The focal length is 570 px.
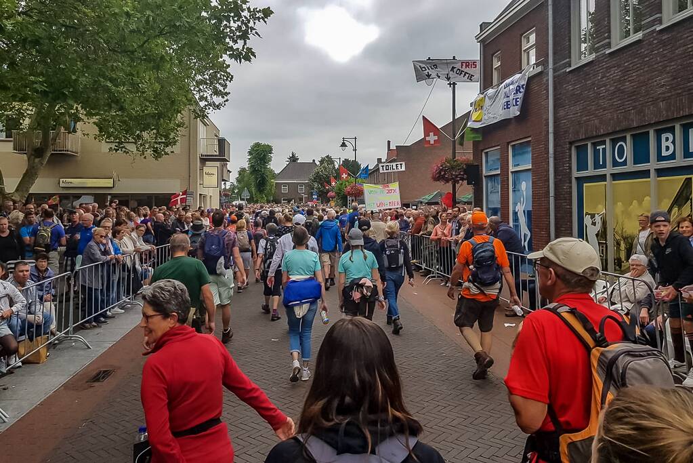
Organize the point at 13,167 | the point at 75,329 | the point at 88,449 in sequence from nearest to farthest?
the point at 88,449 → the point at 75,329 → the point at 13,167

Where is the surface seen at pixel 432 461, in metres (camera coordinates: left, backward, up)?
(-0.29, -1.95, -0.78)

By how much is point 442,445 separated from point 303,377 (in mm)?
2259

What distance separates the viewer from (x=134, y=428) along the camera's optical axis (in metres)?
5.36

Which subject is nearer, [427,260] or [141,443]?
[141,443]

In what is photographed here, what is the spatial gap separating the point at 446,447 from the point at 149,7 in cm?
960

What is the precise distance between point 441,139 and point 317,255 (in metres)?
52.5

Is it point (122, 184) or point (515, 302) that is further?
point (122, 184)

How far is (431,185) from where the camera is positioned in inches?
2223

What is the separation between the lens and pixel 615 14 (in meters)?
11.3

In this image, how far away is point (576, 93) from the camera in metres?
12.8

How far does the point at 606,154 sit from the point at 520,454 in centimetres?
879

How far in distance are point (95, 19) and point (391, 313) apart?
6748 mm

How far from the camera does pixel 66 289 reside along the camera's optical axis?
29.0ft

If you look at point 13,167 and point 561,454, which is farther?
point 13,167

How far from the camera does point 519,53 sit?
16.5 meters

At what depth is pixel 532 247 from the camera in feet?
50.5

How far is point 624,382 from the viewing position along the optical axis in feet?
7.25

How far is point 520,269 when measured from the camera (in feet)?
33.8

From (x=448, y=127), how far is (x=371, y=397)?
60817 millimetres

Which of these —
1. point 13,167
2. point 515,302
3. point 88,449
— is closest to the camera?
point 88,449

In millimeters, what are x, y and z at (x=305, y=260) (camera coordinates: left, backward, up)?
(475, -6711, -340)

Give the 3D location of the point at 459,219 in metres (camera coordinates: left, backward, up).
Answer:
(-2.63, -13.35, 0.28)
